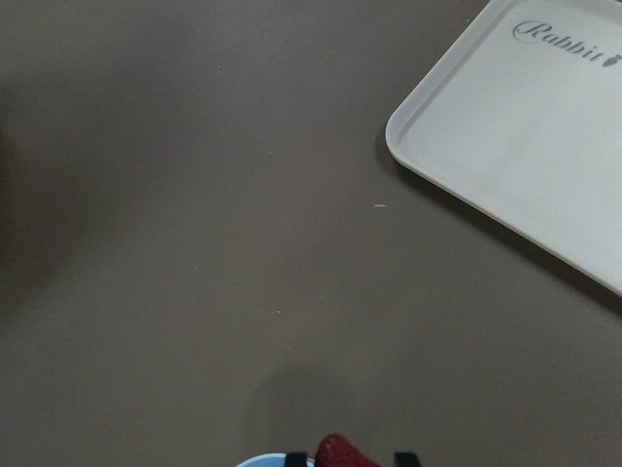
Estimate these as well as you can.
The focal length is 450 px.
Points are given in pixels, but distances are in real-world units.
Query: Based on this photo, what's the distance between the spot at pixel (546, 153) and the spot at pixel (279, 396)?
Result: 0.270 metres
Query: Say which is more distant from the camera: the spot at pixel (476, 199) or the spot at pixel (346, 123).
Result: The spot at pixel (346, 123)
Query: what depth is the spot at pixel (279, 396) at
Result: 0.317 metres
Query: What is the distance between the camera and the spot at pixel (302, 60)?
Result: 0.427 metres
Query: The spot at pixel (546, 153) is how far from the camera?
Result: 0.344 metres
